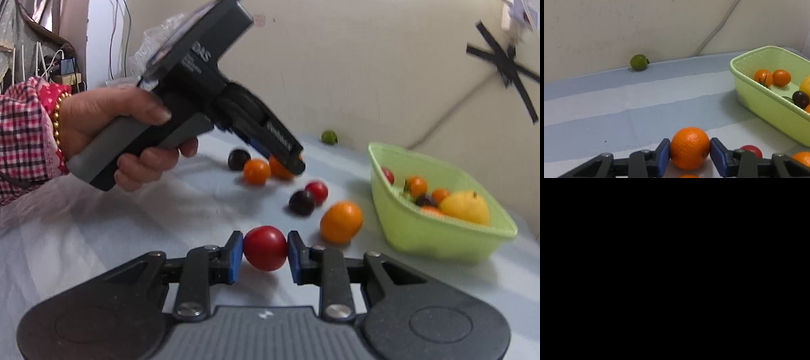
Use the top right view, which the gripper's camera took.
| camera-to-light green basket at column 792, row 130 distance | 18.7 centimeters |
| the green lime at column 639, row 62 measured width | 3.2 centimeters |
| sensor-to-green lime at column 639, row 62 distance | 29.3 centimeters |
